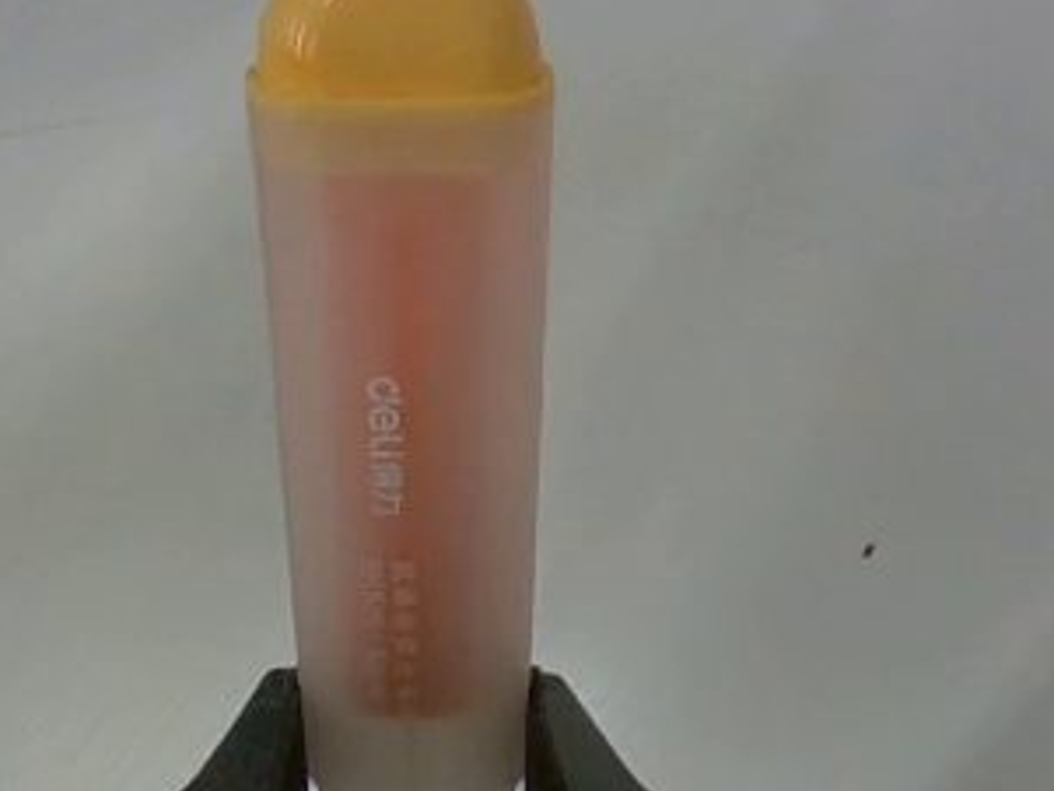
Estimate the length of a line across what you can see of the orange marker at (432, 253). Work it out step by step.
Actual size ≈ 2.3 cm
Edge pixels: (267, 253), (544, 253)
Size in pixels = 544 - 267 = 277 px
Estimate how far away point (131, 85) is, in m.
0.394
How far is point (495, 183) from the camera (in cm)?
10.9
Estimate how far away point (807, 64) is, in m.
0.333
